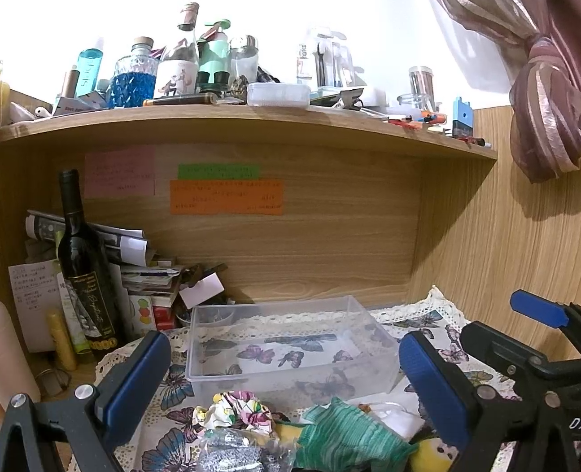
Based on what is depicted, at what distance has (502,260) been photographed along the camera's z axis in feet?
1.149

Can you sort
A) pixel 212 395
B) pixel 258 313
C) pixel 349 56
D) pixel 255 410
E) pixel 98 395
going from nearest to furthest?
pixel 98 395 → pixel 255 410 → pixel 212 395 → pixel 258 313 → pixel 349 56

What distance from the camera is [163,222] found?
45.7 cm

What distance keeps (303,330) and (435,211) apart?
36.3 centimetres

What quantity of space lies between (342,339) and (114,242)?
1.282 feet

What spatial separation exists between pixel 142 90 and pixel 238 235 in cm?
30.6

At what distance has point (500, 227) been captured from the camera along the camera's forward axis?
0.356 m

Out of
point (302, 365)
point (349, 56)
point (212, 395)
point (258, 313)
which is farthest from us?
point (349, 56)

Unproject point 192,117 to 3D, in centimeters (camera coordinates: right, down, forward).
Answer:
(-9.7, -12.0, 24.6)

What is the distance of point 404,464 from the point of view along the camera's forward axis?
0.162 metres

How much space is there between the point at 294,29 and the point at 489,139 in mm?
415

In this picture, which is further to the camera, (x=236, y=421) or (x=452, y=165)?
(x=452, y=165)

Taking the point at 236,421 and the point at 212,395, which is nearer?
the point at 236,421

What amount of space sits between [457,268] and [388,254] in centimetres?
16.5

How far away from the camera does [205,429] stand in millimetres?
219

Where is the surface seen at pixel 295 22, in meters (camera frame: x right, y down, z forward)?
(0.014, -0.441, 0.440)

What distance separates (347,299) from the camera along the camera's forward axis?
1.431 ft

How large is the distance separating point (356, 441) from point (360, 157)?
0.479m

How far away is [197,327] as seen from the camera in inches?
14.00

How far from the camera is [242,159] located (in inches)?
18.48

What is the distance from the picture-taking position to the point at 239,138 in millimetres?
407

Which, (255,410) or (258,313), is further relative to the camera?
(258,313)

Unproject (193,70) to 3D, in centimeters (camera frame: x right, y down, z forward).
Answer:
(-11.3, -19.8, 26.8)
